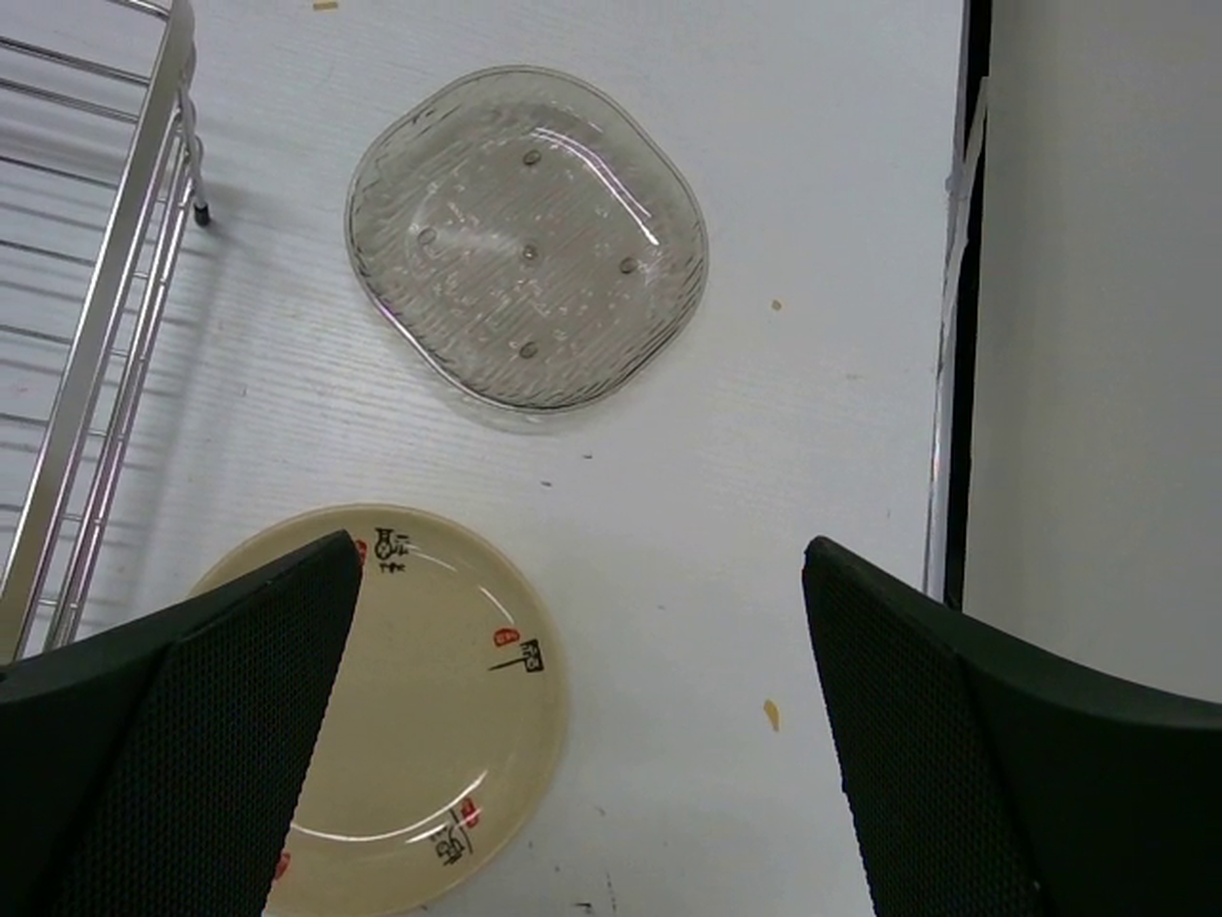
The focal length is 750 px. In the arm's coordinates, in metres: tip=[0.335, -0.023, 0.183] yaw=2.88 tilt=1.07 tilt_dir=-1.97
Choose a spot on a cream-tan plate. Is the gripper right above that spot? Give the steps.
Cream-tan plate: pixel (447, 715)
Where the gripper would land: (499, 574)
Gap right in the picture: about -0.018 m
Gap up in the picture: about -0.057 m
Picture right, in the arm's axes = (cos(yaw), sin(yaw)) = (cos(2.88), sin(2.88)) = (-0.966, 0.259)
Picture up, in the arm's axes = (-sin(yaw), cos(yaw)) = (-0.259, -0.966)
Move = gap right * picture right + gap up * picture up = -0.018 * (-0.966, 0.259) + (-0.057) * (-0.259, -0.966) = (0.032, 0.050) m
Goal = tip + move = (0.335, -0.023) + (0.032, 0.050) = (0.367, 0.027) m
Distance to move = sqrt(0.032^2 + 0.050^2) = 0.059 m
Lined up (within 0.02 m)? 0.059 >= 0.02, so no
